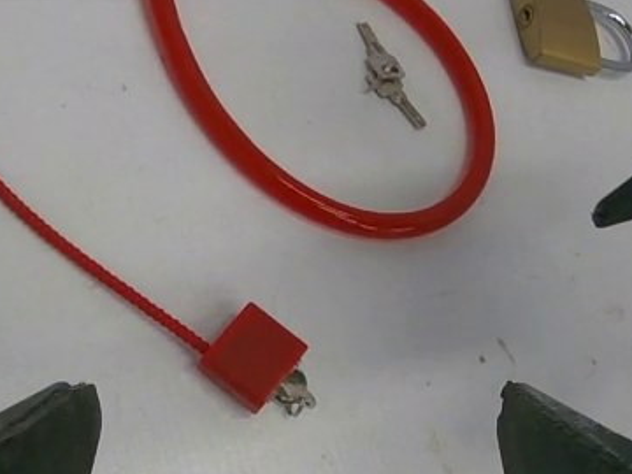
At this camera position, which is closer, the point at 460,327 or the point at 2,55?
the point at 2,55

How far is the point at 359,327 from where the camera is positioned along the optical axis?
0.312 metres

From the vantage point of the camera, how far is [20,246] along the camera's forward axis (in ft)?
0.868

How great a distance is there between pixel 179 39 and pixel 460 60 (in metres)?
0.166

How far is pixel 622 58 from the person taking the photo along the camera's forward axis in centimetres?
49.2

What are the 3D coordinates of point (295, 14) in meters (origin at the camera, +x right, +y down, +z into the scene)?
(-0.011, -0.117, 0.380)

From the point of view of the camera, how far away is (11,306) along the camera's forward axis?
0.831 feet

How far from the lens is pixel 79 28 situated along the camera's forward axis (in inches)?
12.61

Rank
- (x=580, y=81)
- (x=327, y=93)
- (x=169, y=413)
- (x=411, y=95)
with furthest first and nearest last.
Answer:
(x=580, y=81) → (x=411, y=95) → (x=327, y=93) → (x=169, y=413)

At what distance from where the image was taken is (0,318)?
0.820 feet

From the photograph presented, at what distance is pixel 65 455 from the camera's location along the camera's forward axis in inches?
4.95

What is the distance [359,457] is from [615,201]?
0.141 metres

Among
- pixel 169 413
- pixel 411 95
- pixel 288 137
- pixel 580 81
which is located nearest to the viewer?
pixel 169 413

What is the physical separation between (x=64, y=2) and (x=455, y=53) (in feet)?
0.697

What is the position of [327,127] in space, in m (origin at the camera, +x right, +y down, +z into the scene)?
(0.005, -0.054, 0.356)

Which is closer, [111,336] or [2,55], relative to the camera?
[111,336]

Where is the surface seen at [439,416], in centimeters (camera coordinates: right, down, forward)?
(5.6, 8.2, 30.9)

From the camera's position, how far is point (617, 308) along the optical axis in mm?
387

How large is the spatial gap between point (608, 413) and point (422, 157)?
165 millimetres

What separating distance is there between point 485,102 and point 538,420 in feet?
0.985

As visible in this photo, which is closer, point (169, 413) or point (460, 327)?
point (169, 413)

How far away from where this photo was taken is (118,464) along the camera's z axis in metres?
0.244

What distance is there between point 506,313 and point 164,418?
0.184 m
